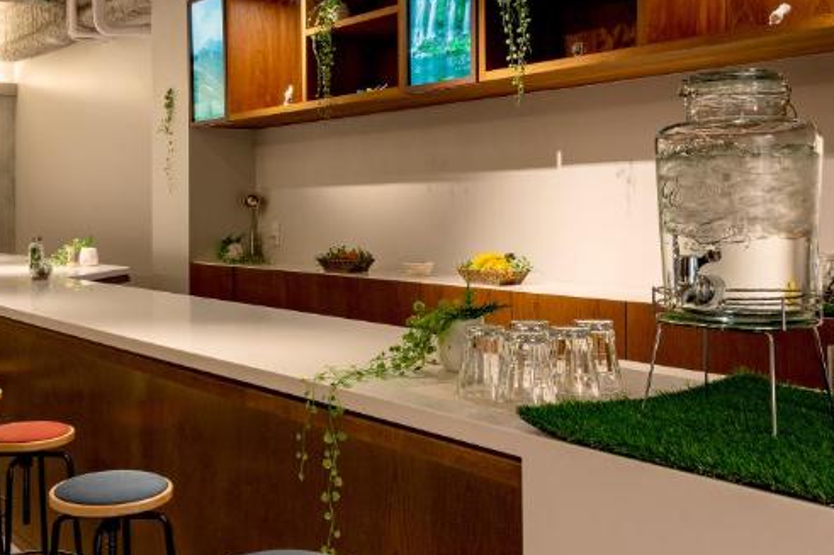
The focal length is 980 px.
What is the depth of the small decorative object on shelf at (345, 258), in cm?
521.9
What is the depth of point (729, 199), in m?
1.453
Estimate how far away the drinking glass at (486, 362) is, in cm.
186.9
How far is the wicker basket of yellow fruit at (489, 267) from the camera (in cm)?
448.0
